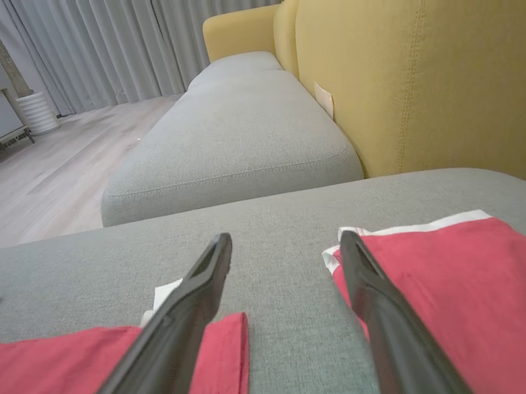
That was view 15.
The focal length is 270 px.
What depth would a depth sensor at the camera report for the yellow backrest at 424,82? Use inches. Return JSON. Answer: {"estimate_in": 15.7}
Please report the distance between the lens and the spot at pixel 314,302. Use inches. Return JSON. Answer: {"estimate_in": 7.9}
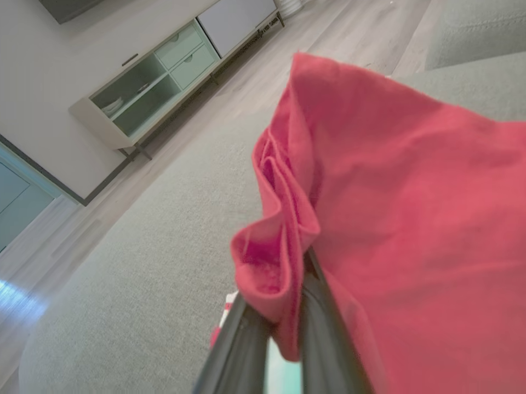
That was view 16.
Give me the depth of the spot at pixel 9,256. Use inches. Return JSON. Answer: {"estimate_in": 85.7}
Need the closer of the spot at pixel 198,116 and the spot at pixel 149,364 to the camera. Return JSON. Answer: {"estimate": "spot at pixel 149,364"}
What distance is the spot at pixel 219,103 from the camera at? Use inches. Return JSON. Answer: {"estimate_in": 78.9}
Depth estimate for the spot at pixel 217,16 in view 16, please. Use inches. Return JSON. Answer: {"estimate_in": 86.1}
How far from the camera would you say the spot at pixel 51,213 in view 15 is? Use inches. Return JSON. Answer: {"estimate_in": 51.4}
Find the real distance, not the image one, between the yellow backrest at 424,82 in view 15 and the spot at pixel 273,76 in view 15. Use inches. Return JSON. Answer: {"estimate_in": 35.6}
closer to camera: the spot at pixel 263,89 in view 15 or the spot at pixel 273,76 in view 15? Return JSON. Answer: {"estimate": "spot at pixel 263,89 in view 15"}
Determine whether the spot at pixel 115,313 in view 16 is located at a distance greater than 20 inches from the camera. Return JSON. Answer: {"estimate": false}
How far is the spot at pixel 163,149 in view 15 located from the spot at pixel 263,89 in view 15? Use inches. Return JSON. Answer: {"estimate_in": 19.2}
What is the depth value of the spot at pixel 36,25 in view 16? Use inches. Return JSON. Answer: {"estimate_in": 69.2}
